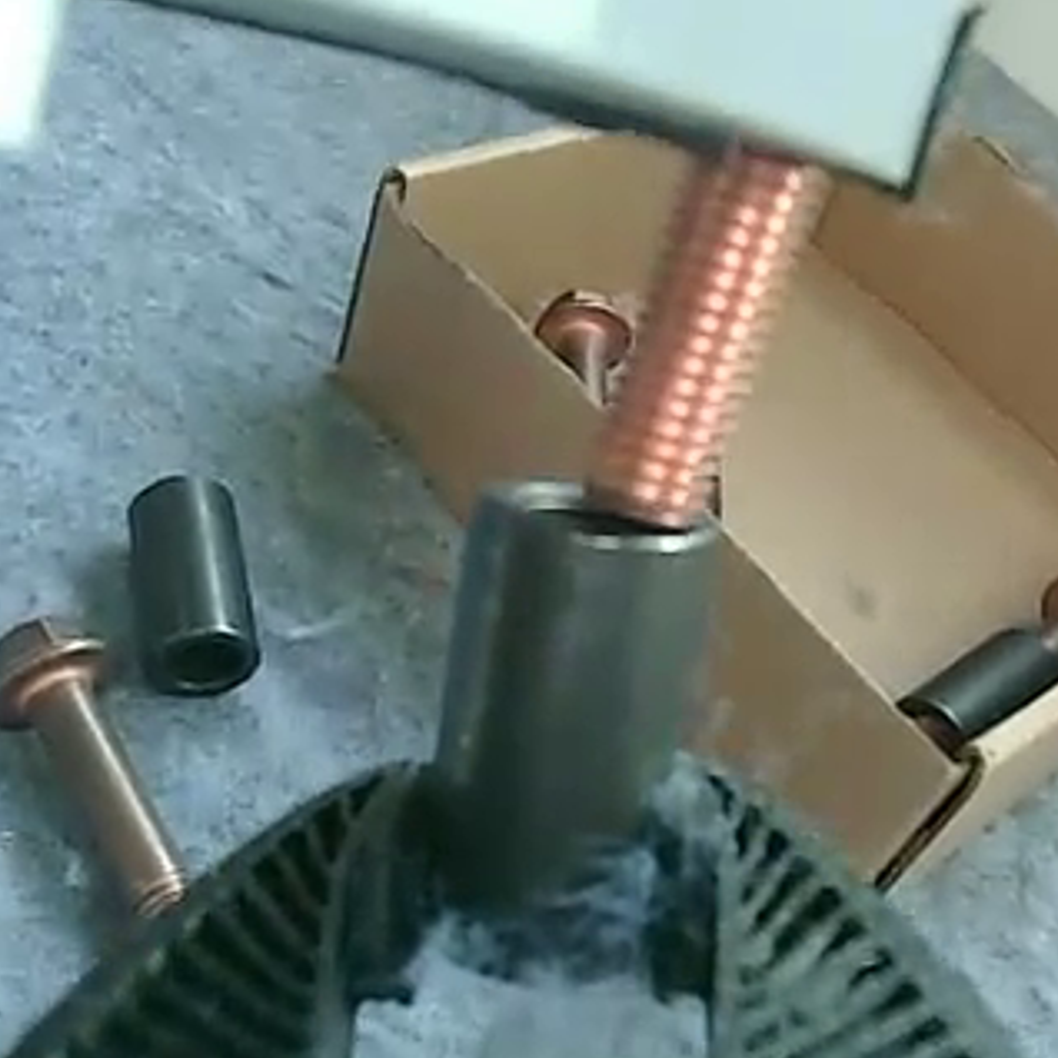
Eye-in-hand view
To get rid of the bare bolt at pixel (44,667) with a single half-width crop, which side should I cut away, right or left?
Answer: Left.
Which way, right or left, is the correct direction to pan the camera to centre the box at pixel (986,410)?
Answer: Right.
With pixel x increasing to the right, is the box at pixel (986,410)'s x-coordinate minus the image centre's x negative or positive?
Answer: Positive.
